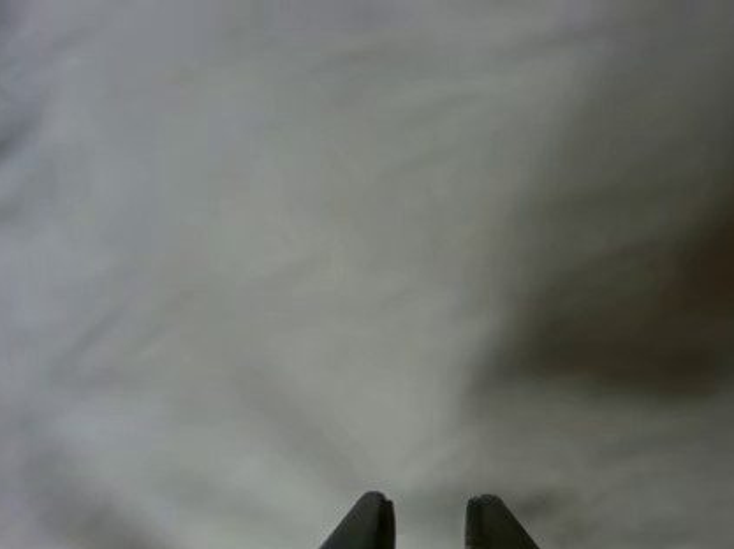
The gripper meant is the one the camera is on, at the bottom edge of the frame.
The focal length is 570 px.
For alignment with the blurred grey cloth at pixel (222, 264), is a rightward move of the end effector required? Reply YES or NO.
NO

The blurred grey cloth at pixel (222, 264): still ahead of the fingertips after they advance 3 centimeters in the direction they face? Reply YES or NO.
YES

